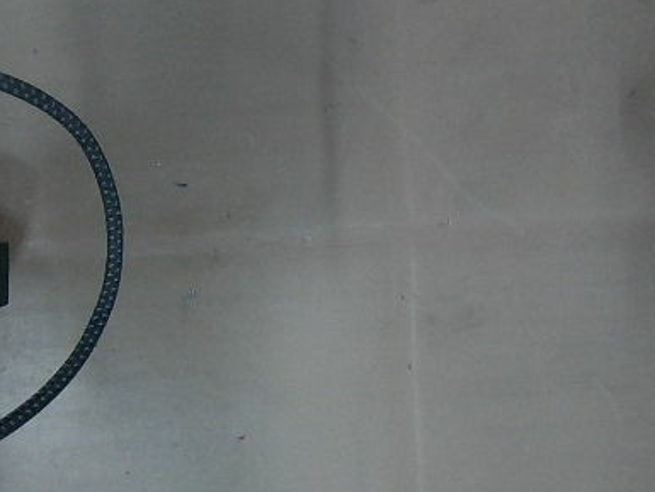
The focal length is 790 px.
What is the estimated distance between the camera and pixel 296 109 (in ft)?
1.361

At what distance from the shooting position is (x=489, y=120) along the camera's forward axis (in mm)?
411

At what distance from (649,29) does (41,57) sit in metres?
0.314

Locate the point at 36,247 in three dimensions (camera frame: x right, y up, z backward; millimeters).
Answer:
(-155, -1, -425)

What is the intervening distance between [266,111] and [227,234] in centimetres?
6.7

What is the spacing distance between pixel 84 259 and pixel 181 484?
0.437 feet

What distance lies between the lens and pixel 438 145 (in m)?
0.413

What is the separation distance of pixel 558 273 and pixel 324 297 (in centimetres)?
12.5

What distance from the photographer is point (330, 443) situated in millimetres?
424

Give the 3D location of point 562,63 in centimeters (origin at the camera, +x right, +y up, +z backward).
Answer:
(12.1, 9.4, -40.7)

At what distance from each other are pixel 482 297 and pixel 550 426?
0.263 ft

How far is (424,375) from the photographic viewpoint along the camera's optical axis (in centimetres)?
41.9

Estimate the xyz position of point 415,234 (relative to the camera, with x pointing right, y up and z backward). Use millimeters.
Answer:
(47, 6, -416)

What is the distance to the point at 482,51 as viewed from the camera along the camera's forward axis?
409 millimetres

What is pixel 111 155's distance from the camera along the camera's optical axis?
1.378 feet

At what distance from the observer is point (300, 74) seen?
414 millimetres

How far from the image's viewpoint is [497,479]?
421 millimetres

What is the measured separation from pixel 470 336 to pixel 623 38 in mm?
172
